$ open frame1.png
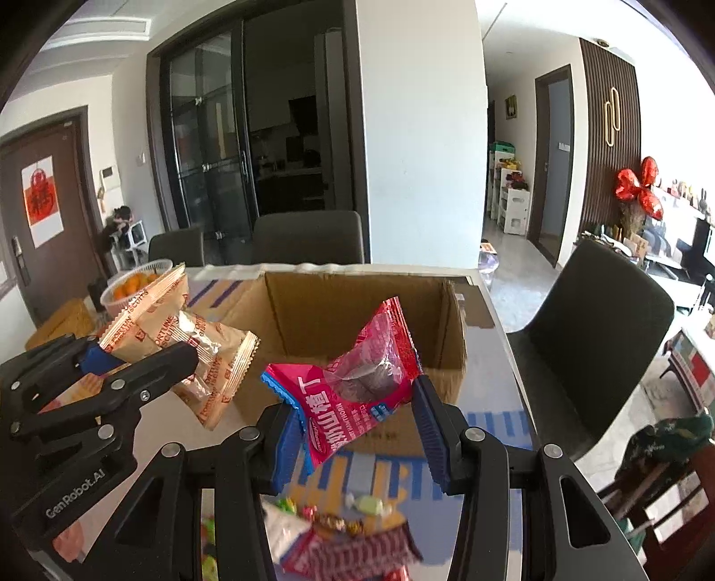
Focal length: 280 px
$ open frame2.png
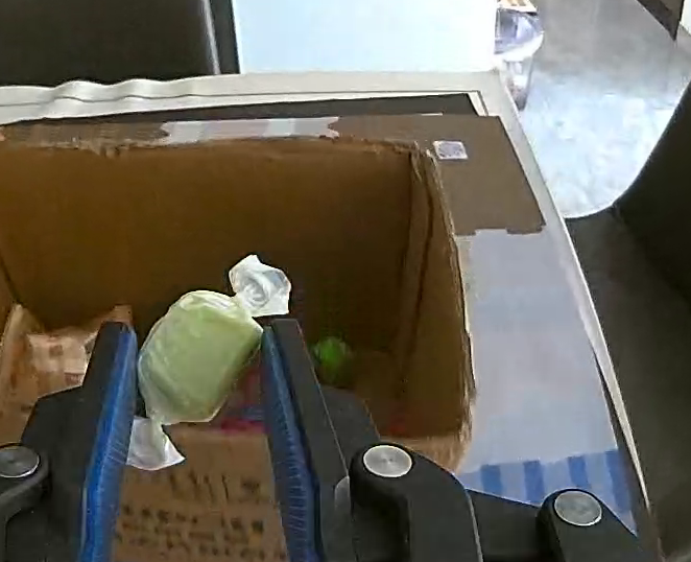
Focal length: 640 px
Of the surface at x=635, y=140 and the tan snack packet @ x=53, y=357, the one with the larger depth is the surface at x=635, y=140.
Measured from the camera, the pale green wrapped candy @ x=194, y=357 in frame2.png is 12.1 cm away.
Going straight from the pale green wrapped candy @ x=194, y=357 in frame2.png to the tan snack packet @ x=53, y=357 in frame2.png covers 23.0 cm.
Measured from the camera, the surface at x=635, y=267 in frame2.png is 76.3 cm away.
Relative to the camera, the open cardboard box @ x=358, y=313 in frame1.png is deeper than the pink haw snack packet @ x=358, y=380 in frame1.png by 24.3 cm.
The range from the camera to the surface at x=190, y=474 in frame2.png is 19.1 cm.
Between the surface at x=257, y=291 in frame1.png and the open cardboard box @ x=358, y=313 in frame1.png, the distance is 13.0 cm.
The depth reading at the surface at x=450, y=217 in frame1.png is 131.7 cm.
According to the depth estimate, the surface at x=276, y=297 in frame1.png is 36.0 cm from the camera.
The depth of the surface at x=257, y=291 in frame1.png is 33.0 cm.
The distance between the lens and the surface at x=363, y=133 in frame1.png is 115.0 cm.
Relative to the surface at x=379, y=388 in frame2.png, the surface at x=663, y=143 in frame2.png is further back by 36.0 cm.
